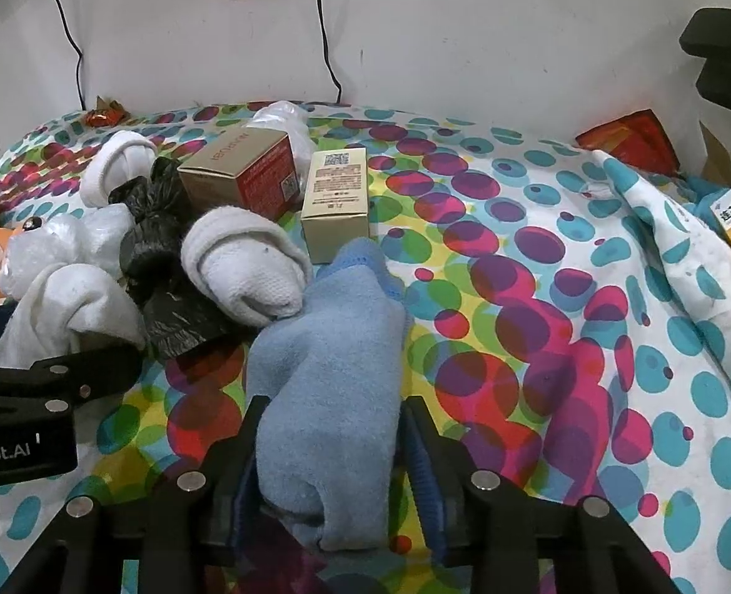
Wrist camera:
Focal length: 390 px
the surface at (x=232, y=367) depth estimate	0.143 m.
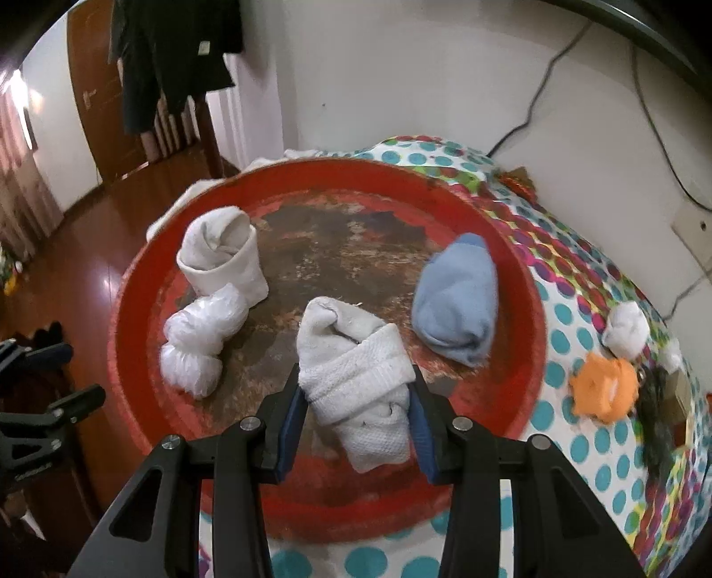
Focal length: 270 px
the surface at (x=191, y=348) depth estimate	0.141 m.
